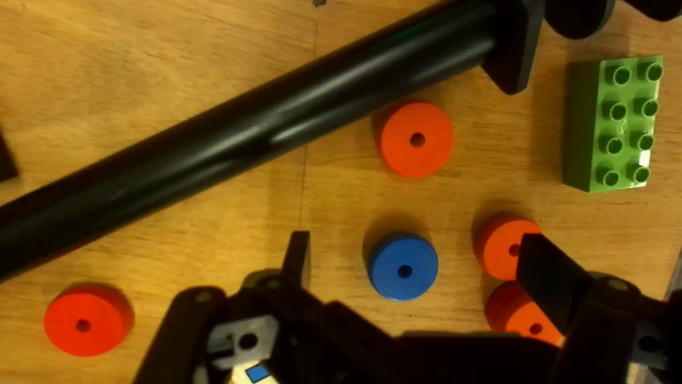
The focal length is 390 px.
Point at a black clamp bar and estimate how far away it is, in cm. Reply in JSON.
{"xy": [256, 134], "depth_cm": 14.2}
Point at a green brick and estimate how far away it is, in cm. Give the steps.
Location: (620, 122)
Endpoints: (608, 190), (616, 59)
Size in pixels = √((616 − 608)² + (190 − 59)²) = 131 px
Real size ≈ 6.0 cm
Depth = focal length × real size ÷ size in pixels = 390 × 6.0 ÷ 131 = 17.9 cm
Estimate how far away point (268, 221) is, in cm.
19.8
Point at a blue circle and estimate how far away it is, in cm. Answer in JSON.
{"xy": [404, 266], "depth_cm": 20.7}
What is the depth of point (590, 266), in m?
0.227
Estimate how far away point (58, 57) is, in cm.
16.5
